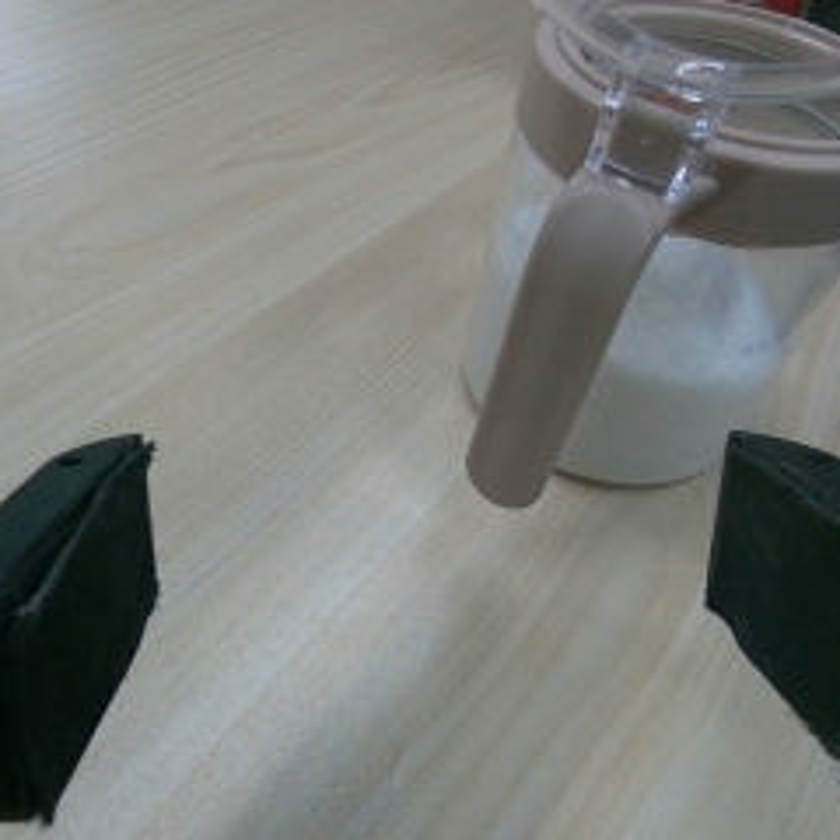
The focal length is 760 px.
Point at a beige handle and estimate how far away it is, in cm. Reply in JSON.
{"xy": [607, 218], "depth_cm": 12.2}
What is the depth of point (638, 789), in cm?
14.7
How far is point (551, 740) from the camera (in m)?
0.152
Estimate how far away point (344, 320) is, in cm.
23.3
